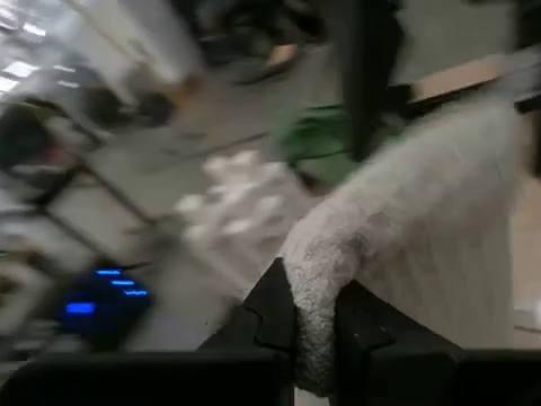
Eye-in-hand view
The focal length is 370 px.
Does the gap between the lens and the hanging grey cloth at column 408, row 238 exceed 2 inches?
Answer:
Yes.
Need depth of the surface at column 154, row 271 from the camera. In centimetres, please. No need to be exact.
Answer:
278 centimetres.
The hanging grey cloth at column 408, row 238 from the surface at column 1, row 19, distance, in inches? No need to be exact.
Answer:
187 inches.
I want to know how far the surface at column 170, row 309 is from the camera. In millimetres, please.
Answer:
2269 millimetres.
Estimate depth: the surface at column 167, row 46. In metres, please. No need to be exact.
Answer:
4.48 metres.
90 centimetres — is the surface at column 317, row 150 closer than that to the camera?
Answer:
Yes.
